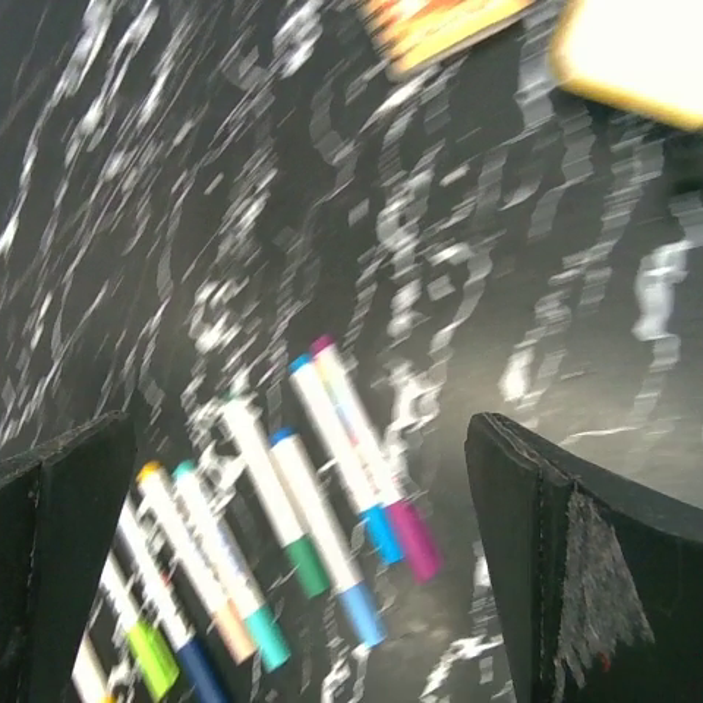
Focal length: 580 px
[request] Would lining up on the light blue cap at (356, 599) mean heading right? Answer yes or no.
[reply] Yes
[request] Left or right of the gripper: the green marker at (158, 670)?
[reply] Left
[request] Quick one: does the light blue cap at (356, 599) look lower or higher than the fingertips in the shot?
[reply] Lower
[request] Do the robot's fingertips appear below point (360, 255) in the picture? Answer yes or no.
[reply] Yes
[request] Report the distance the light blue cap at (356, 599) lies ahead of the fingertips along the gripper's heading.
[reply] About 1.1 centimetres
